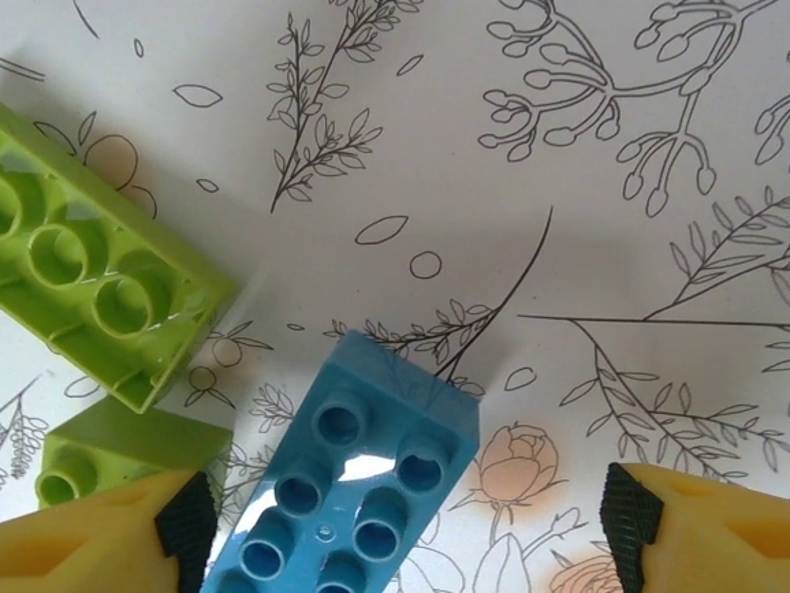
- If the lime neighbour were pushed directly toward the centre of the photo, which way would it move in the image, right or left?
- right
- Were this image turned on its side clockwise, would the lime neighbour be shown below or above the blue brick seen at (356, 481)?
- above
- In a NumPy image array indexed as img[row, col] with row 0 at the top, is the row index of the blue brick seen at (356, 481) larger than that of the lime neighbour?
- yes
